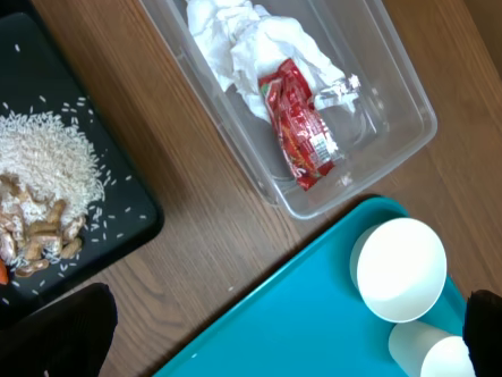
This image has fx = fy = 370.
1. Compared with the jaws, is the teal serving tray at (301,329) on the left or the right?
right
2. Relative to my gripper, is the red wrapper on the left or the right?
right
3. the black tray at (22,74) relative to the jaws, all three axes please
0.264 m left, 0.002 m up, 0.292 m forward
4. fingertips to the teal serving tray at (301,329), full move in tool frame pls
0.013 m right, 0.289 m down, 0.242 m forward
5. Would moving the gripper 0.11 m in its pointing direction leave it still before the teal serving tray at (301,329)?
yep
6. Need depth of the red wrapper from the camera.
around 0.411 m
